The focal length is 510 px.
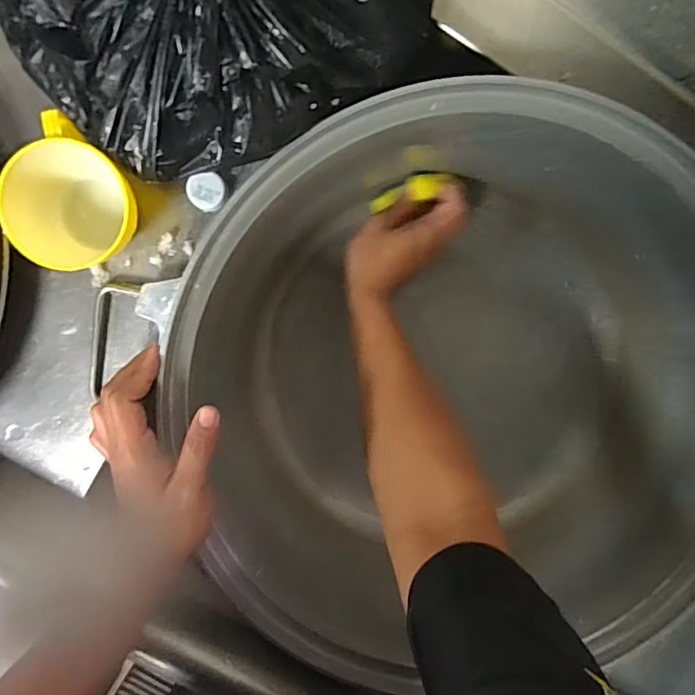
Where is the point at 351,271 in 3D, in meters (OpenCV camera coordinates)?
(0.005, -0.075, 0.513)

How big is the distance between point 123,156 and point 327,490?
41.2 cm

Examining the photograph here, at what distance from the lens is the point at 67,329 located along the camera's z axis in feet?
1.402

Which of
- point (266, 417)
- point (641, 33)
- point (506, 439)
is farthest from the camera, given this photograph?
point (506, 439)

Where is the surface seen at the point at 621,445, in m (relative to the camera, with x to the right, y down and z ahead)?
(0.320, 0.115, 0.585)

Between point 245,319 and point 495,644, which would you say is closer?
point 495,644

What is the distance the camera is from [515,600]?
0.345 metres

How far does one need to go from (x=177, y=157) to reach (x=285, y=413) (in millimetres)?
335

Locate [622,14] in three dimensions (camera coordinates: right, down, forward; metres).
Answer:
(0.204, -0.246, 0.378)

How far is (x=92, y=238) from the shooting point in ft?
1.353

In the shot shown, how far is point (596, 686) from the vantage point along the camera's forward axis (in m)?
0.276

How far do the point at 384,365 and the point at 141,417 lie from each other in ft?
0.696

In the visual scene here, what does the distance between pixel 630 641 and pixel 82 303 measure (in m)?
0.567

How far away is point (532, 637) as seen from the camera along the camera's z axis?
0.316 m

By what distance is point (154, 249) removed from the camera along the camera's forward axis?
0.422 meters

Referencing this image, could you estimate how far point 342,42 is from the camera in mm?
353

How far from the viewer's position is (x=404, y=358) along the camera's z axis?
0.471 m

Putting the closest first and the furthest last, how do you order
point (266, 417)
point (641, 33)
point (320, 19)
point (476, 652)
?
1. point (476, 652)
2. point (320, 19)
3. point (641, 33)
4. point (266, 417)

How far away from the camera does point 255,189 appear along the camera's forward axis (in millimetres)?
389

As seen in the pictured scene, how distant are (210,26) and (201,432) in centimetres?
27.0

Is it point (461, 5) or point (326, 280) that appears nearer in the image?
point (461, 5)

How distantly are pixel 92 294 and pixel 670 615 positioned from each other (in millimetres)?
571
